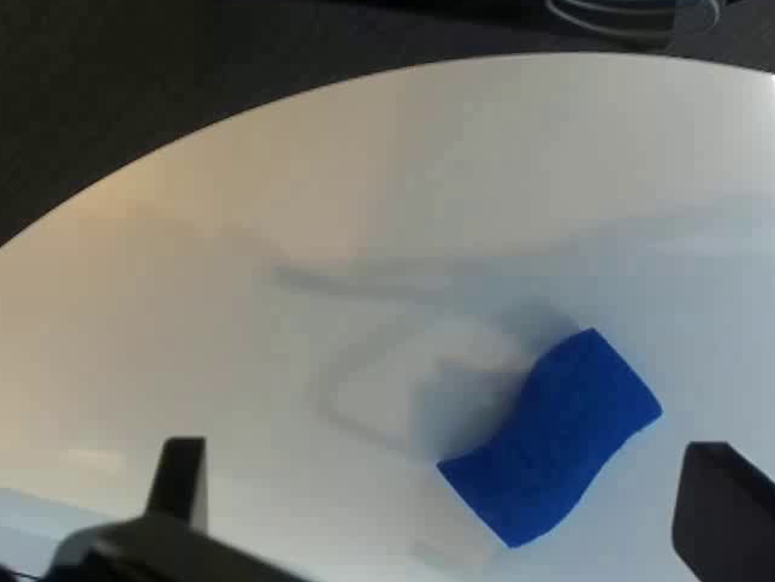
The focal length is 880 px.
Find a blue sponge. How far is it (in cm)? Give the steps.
Position in the image: (589, 405)
Opposite edges: (477, 515), (625, 361)
Apparent span = sqrt((625 - 477)**2 + (515 - 361)**2) = 214 px
Actual span ~ 11.3 cm
Depth = focal length * actual span / apparent span = 880 * 11.3 / 214 = 46.5 cm
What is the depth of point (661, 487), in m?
0.495
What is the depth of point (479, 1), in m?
1.149
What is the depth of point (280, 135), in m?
0.454
